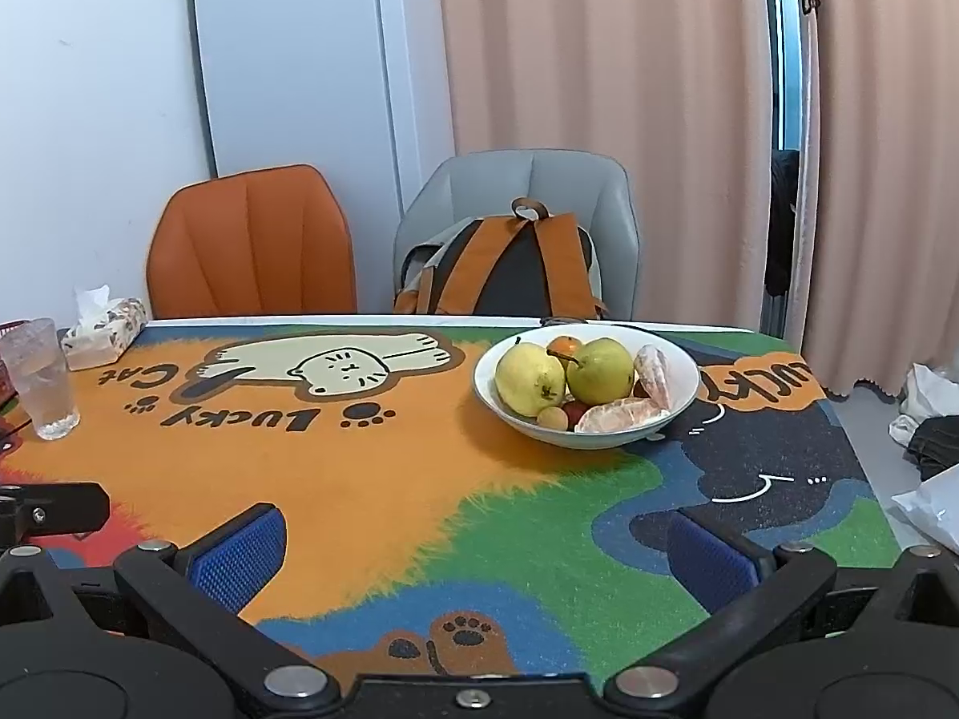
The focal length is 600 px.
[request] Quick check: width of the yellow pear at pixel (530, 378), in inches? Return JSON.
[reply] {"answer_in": 2.3}
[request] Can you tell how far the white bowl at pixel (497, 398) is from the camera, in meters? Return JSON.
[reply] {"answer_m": 0.529}
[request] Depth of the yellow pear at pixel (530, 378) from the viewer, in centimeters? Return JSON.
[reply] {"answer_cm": 50.1}
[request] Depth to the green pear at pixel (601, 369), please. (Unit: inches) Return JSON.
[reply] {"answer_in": 19.2}
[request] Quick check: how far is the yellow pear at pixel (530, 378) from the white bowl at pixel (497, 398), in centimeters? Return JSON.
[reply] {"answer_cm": 4.3}
